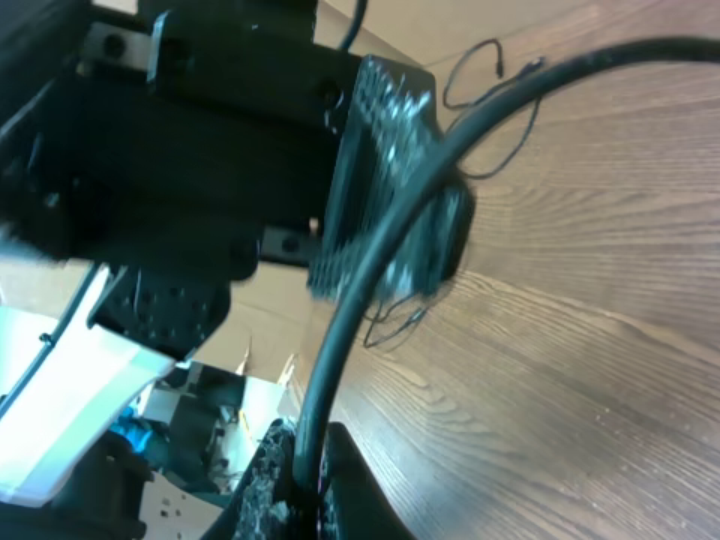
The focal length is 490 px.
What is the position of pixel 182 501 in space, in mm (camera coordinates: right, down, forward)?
(-162, 211, 428)

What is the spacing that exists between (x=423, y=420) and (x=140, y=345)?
1.546ft

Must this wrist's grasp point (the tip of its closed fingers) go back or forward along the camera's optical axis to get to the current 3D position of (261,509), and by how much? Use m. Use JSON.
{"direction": "back", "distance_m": 0.034}

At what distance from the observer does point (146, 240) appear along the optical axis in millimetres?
133

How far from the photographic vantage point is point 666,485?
0.385 m

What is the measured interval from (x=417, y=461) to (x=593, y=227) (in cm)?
34.9

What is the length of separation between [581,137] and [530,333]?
0.771 feet

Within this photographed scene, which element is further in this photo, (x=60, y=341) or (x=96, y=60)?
(x=60, y=341)

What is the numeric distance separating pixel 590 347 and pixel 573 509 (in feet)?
0.475

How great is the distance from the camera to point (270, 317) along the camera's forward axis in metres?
1.057

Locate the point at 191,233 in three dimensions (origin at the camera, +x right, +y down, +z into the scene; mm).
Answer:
(-49, -11, 137)

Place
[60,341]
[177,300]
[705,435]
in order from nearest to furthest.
[177,300], [60,341], [705,435]

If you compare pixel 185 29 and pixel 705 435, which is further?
pixel 705 435

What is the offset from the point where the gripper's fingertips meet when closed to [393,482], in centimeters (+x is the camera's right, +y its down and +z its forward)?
(5.2, 24.8, 55.9)

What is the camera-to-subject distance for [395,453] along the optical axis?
2.197 ft

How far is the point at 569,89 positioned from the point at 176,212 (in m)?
0.612

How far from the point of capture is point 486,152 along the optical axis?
0.724 metres

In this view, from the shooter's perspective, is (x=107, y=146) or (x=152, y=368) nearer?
(x=107, y=146)

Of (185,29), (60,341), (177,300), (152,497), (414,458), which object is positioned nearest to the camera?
(185,29)

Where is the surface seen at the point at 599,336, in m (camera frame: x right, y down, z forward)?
(0.223, 0.063, 0.475)

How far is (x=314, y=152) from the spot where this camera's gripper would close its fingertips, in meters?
0.081

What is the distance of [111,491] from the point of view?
36.6 cm

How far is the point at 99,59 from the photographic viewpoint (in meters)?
0.119

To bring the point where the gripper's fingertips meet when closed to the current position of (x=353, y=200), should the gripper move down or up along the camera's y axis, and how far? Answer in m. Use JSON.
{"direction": "up", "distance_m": 0.053}

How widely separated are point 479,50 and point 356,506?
35.39 inches

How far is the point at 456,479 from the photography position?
1.840 feet

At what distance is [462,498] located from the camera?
21.47 inches
